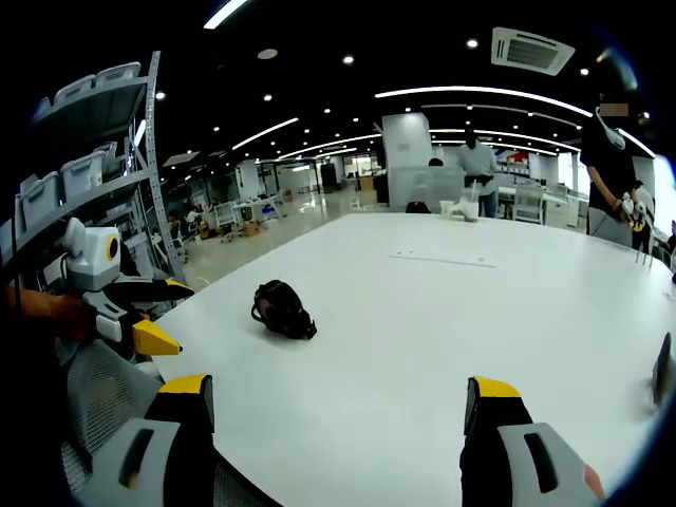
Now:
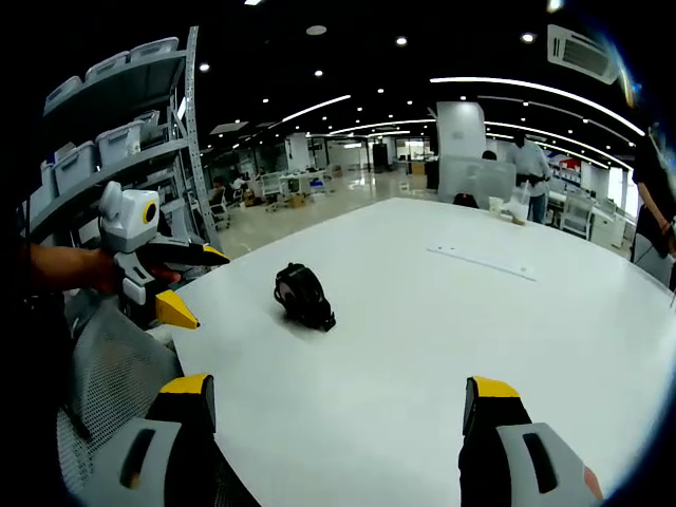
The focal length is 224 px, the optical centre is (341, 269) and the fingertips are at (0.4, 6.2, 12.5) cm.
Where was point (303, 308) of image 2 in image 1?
[285, 320]
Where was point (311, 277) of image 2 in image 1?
[288, 290]
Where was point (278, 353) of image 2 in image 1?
[264, 367]
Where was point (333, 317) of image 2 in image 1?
[314, 325]
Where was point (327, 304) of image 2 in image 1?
[307, 314]
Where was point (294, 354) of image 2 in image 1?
[280, 366]
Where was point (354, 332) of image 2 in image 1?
[335, 339]
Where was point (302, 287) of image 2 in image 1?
[282, 300]
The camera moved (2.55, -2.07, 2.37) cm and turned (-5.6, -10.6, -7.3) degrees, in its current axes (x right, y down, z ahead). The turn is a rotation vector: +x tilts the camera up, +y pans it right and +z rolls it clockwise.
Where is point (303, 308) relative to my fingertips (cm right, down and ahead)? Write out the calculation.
Match in image 1: (285, 320)
Lens distortion: too large to triangulate
Depth: about 32.5 cm
Right of the camera: about -5.6 cm
Down from the camera: about 5.8 cm
From the fingertips = (right, down, depth) - fingertips = (-5.6, 5.8, 32.5) - (0.4, 6.2, 12.5) = (-6.0, -0.4, 20.0) cm
Is that point where the fingertips would close? no
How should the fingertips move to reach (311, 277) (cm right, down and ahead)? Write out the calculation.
Match in image 1: (288, 290)
Lens distortion: small
With the camera's turn undone = (288, 290) rotated by (5.6, 10.6, 7.3) degrees = (330, 264)
Disparity in x = 330 - 311 = 19 px
Pixels from centre = 330 - 341 = -11 px
Depth = (focal length * move right - pixels from centre * move ahead) / disparity = (224 * 2.55 - (-11) * 2.37) / 19 = (571.2 - (-26.07)) / 19 = 597.27 / 19 = 31.4 cm
Right of the camera: about -4.3 cm
Down from the camera: about 1.0 cm
From the fingertips = (right, down, depth) - fingertips = (-4.3, 1.0, 31.4) - (0.4, 6.2, 12.5) = (-4.7, -5.2, 18.9) cm
Is that point where the fingertips would close? no
